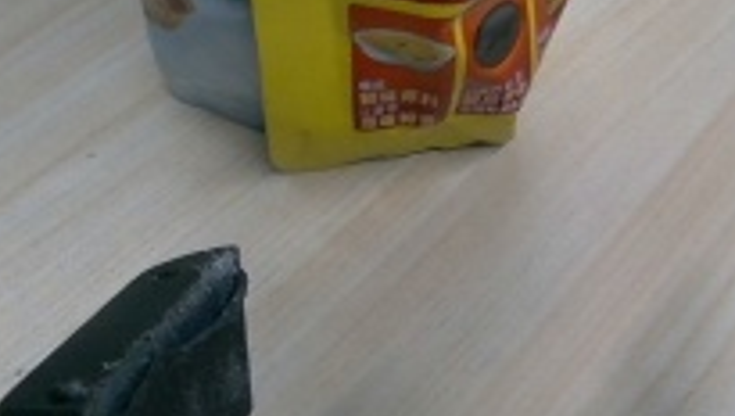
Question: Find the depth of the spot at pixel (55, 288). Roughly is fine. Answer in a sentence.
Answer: The distance between the camera and the spot at pixel (55, 288) comes out to 134 millimetres.

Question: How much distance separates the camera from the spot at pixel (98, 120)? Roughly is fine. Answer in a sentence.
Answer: Seen from the camera, the spot at pixel (98, 120) lies at a depth of 154 millimetres.

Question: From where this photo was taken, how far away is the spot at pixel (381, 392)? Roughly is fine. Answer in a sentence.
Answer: The estimated depth of the spot at pixel (381, 392) from the camera is 125 millimetres.

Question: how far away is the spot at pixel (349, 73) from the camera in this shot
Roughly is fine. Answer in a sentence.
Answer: The camera sees the spot at pixel (349, 73) at a depth of 128 millimetres.

